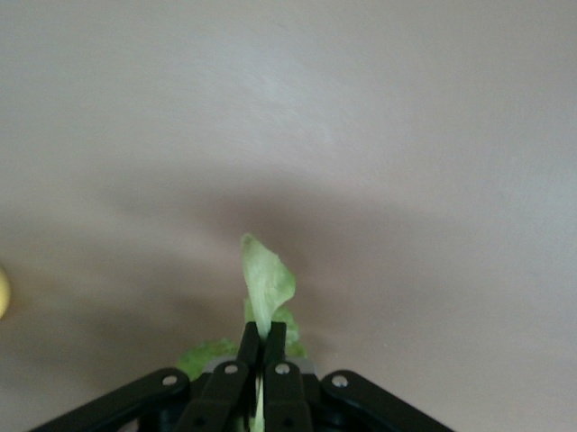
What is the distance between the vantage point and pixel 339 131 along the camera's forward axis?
222mm

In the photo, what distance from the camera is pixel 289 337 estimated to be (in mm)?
175

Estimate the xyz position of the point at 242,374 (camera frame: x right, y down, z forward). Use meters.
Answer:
(-0.016, 0.052, 0.115)

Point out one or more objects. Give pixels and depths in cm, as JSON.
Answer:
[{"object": "lettuce leaf", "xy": [266, 285], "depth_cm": 16.0}]

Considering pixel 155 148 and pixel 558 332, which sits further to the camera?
pixel 558 332

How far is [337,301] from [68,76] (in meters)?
0.224

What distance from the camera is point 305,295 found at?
0.783 feet

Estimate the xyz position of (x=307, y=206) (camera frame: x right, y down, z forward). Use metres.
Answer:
(0.011, -0.007, 0.229)

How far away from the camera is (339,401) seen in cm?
10.2

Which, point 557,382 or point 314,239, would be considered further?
point 557,382

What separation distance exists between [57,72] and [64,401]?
0.226m

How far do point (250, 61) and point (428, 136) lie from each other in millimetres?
122

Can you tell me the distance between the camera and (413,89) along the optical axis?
0.716ft

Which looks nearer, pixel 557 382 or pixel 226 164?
pixel 226 164

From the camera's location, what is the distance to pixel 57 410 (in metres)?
0.249

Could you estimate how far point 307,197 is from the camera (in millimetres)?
228

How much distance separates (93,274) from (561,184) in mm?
319

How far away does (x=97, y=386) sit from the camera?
247 millimetres
